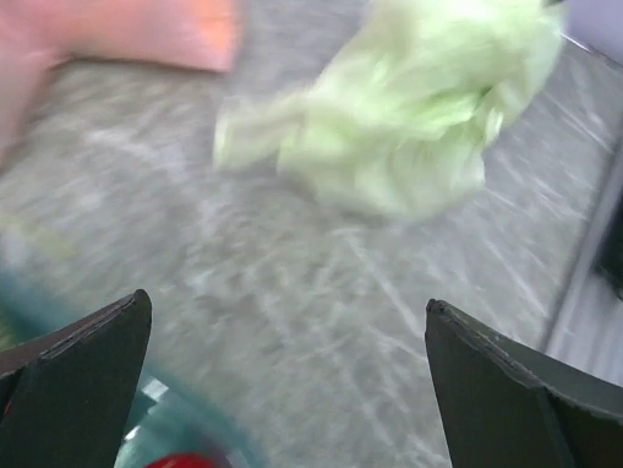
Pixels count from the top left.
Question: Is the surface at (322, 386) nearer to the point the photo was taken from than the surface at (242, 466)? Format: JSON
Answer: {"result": false}

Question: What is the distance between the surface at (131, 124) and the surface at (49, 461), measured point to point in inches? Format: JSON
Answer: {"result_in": 16.2}

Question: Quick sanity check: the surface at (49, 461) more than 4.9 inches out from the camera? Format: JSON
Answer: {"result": false}

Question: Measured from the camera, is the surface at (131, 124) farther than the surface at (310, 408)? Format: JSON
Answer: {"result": true}

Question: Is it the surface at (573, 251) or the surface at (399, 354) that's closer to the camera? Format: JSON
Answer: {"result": "surface at (399, 354)"}

